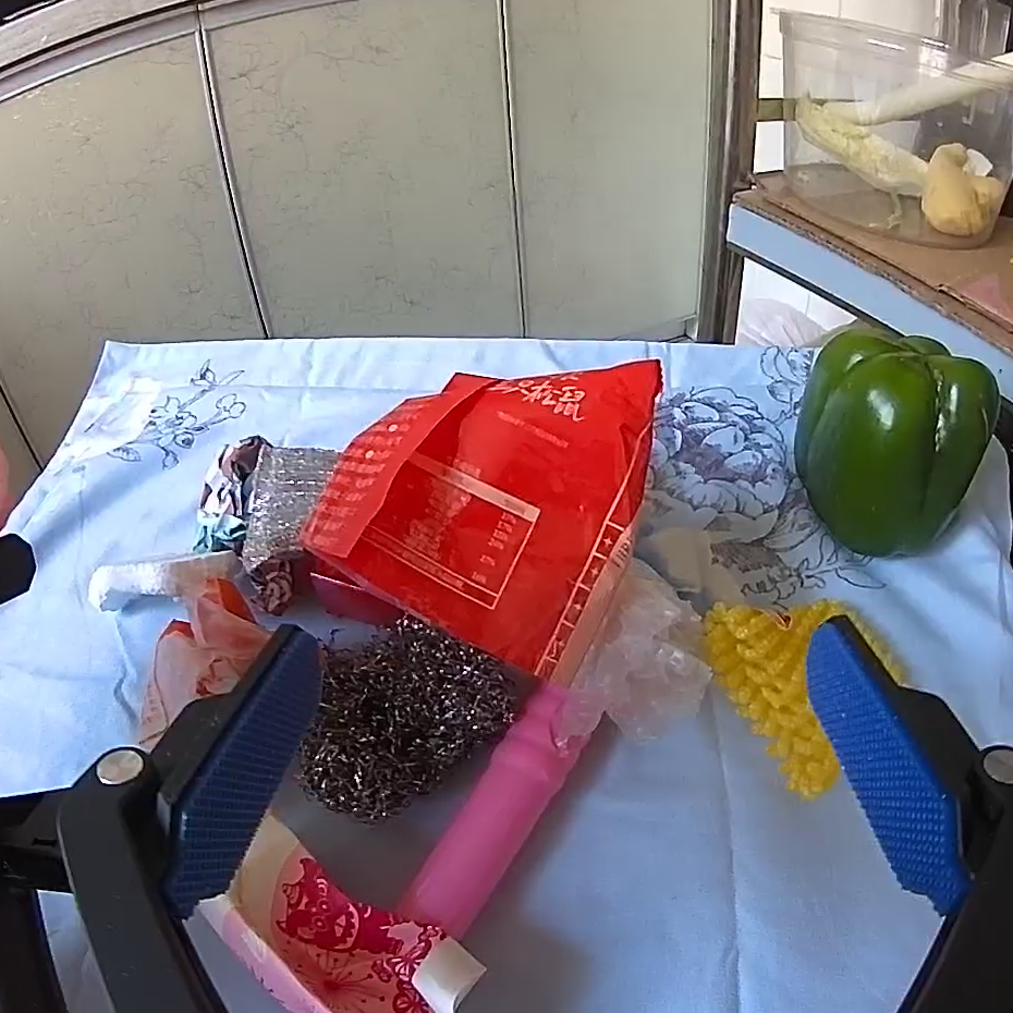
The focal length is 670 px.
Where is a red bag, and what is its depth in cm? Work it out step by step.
Location: (497, 510)
Edge pixels: (381, 418), (634, 539)
Span in the image = √((634 − 381)² + (539 − 418)²) = 280 px
Actual span ≈ 7.6 cm
Depth = focal length × actual span / span in the image = 670 × 7.6 / 280 = 18.2 cm
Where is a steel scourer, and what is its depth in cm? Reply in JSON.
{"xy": [399, 717], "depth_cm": 18.4}
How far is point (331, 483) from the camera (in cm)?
17.6
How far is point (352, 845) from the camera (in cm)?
17.4
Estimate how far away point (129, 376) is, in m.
0.378
